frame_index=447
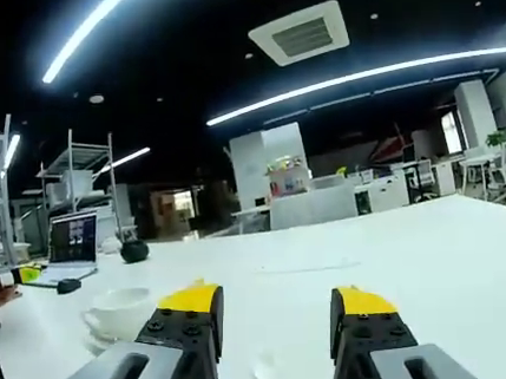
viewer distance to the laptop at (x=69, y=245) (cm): 86
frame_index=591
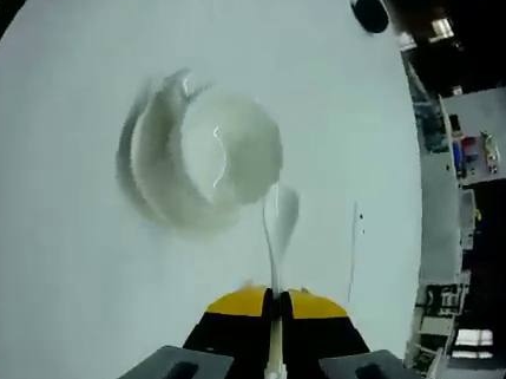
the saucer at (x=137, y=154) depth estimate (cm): 19
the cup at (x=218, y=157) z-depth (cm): 24
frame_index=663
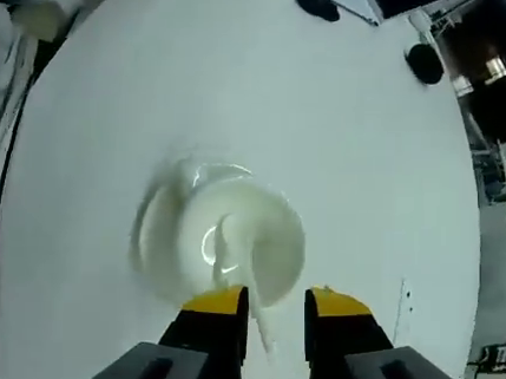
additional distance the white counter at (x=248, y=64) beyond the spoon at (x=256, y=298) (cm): 12
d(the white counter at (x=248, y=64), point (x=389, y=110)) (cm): 32
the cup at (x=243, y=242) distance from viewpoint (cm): 19
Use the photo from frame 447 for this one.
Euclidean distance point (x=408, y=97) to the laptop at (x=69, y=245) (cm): 607
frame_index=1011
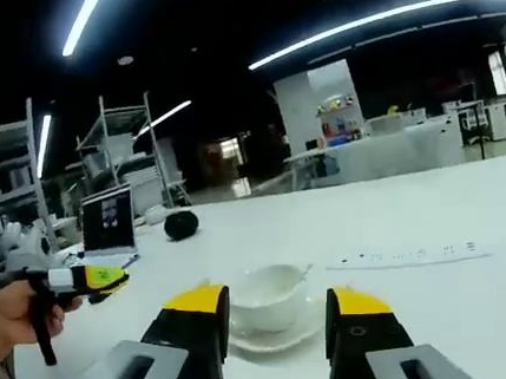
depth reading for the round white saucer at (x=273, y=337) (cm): 27
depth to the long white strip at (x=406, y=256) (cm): 35
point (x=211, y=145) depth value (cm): 549
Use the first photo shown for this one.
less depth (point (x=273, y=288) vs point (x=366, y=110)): point (x=273, y=288)
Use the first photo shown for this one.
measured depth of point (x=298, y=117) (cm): 531
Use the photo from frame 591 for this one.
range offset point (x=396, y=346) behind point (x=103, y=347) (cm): 47
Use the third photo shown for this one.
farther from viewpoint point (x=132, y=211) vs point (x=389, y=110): point (x=389, y=110)
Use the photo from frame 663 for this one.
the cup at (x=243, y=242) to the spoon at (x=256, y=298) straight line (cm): 4
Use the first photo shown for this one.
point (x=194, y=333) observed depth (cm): 7
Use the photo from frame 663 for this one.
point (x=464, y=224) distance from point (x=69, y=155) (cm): 87
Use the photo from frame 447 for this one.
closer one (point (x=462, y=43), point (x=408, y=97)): point (x=462, y=43)
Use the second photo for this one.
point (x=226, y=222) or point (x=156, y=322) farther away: point (x=226, y=222)
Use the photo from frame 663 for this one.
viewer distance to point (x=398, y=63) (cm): 52
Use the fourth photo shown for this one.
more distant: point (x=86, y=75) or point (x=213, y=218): point (x=86, y=75)
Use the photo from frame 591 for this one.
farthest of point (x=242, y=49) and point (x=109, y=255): point (x=242, y=49)
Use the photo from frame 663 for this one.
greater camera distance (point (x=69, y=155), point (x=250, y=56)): point (x=250, y=56)
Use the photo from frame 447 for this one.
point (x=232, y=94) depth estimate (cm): 366
